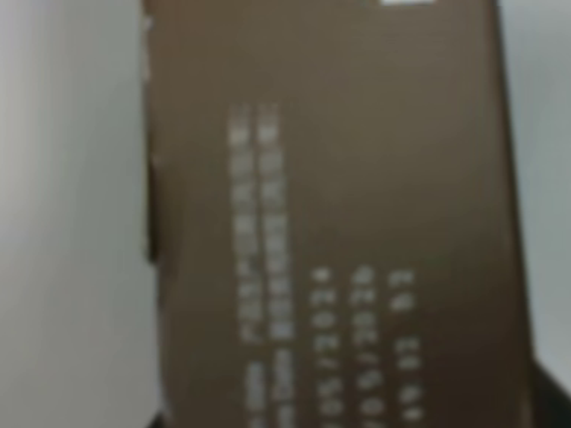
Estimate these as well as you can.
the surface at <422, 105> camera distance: 3.1 in
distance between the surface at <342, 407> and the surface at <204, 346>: 0.5 in
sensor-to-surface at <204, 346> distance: 3.1 in
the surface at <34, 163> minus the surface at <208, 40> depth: 3.2 in
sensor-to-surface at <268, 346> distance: 3.1 in
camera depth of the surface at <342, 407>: 3.1 in
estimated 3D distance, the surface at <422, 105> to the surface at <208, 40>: 0.8 in
